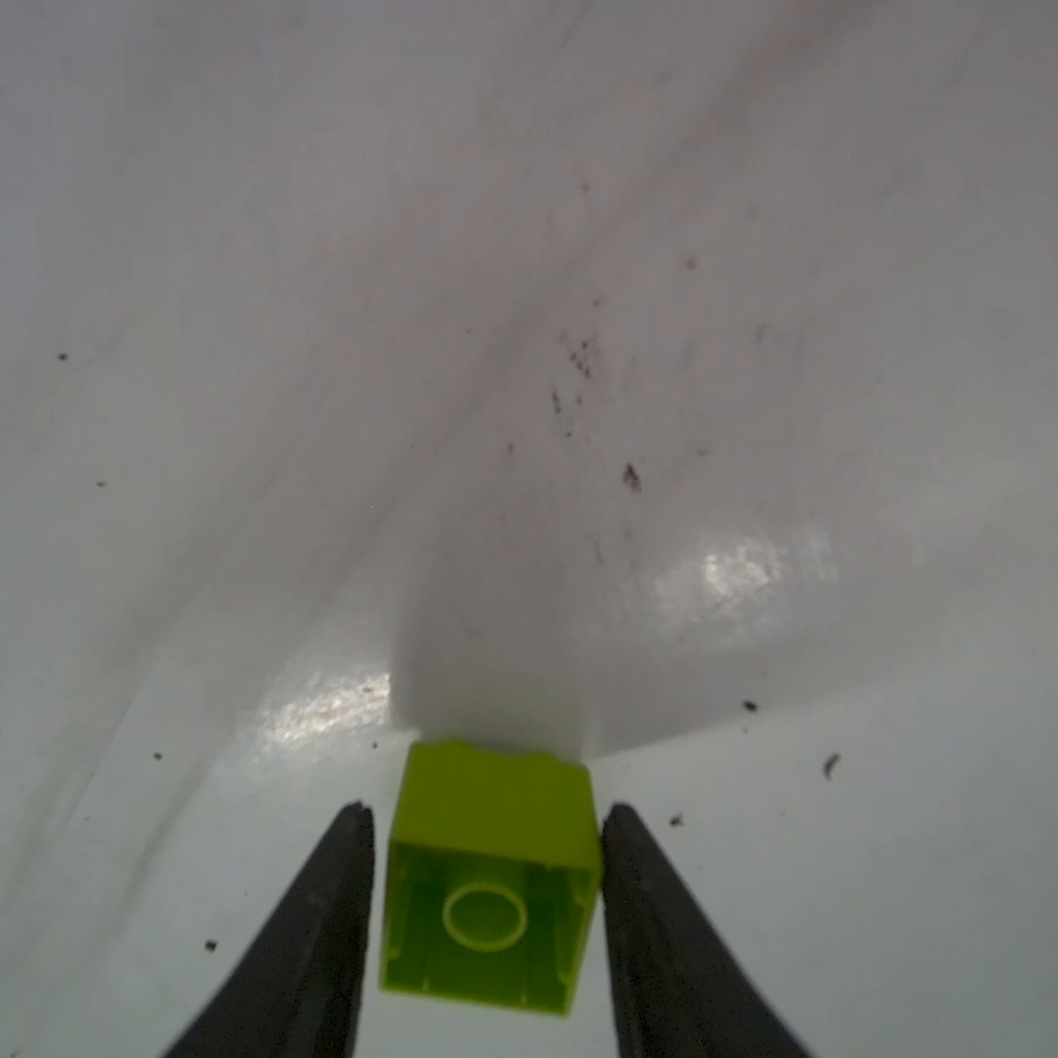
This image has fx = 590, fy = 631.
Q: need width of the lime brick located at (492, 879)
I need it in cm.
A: About 3 cm.
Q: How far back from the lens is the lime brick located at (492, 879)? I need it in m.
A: About 0.09 m.
